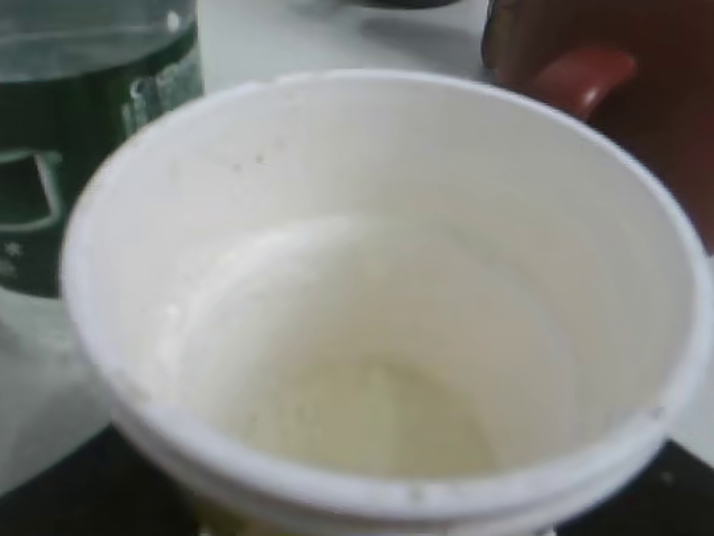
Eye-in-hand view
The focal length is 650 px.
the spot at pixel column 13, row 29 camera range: 10 cm.
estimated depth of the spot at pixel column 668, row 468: 8 cm.
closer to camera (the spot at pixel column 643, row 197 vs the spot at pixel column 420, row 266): The spot at pixel column 643, row 197.
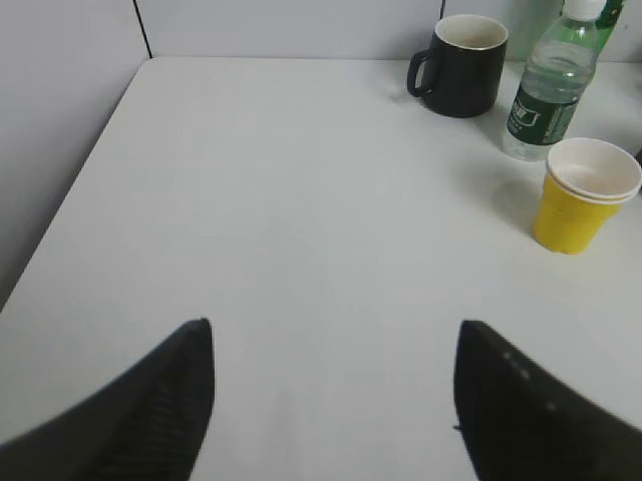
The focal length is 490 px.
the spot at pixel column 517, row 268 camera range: 43 cm.
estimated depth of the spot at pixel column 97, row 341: 38 cm.
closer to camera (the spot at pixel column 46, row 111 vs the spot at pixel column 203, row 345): The spot at pixel column 203, row 345.
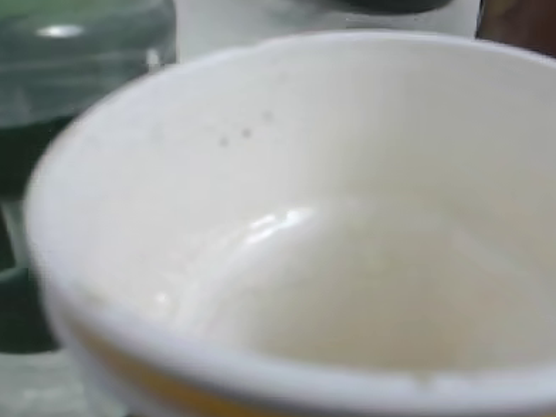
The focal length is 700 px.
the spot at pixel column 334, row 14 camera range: 34 cm.
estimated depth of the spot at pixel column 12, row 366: 14 cm.
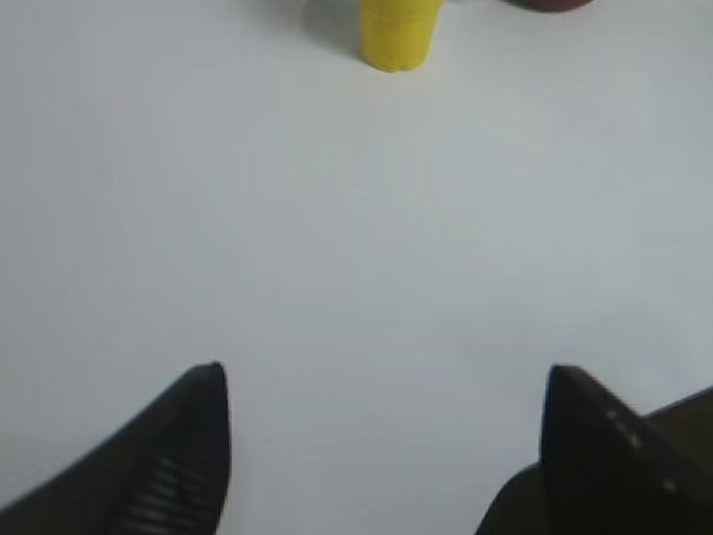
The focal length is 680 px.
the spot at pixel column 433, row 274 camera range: 38 cm.
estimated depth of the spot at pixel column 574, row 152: 43 cm.
